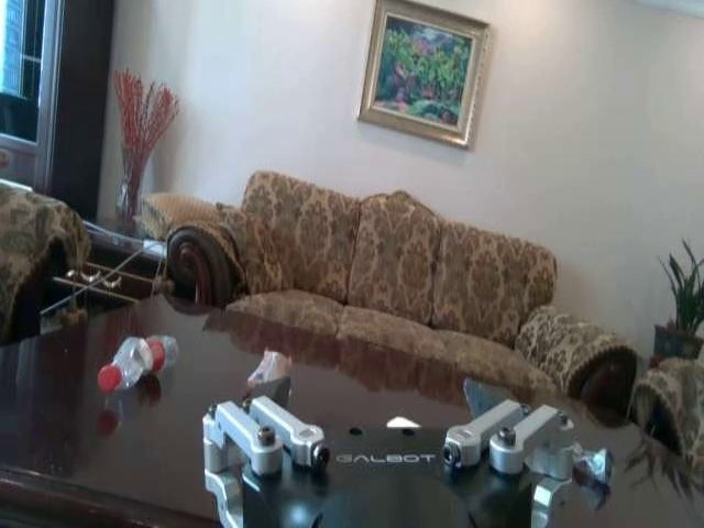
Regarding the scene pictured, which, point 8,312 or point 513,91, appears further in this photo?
point 513,91

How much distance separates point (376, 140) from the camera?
2.529 meters

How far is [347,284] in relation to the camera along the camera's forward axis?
223.2 centimetres

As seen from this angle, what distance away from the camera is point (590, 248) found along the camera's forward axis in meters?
2.546

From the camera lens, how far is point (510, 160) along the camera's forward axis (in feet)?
8.269

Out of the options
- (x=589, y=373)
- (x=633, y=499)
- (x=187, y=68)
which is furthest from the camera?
(x=187, y=68)

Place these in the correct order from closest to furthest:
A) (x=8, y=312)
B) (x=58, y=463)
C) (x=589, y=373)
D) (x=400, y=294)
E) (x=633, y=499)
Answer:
(x=58, y=463) → (x=633, y=499) → (x=8, y=312) → (x=589, y=373) → (x=400, y=294)

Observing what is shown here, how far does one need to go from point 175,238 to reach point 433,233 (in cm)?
148.4

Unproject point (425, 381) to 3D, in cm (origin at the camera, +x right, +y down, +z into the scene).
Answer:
(21.2, 25.9, 110.9)

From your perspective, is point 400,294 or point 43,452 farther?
point 400,294

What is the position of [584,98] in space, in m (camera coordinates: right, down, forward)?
(1.589, -0.895, 2.485)

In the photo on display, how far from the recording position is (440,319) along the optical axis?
2210mm

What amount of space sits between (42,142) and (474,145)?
9.030 feet

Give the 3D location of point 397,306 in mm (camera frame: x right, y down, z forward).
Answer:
(252, 170, 2216)

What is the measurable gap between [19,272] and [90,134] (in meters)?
1.626

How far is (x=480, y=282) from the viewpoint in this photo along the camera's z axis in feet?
7.269

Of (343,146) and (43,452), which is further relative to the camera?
(343,146)

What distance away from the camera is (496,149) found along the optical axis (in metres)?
2.517

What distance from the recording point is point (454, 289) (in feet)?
7.286

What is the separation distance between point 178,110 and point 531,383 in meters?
2.570

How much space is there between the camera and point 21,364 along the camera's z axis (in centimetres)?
66.7

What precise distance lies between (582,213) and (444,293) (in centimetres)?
117.3

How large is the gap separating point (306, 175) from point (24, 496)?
2220 millimetres
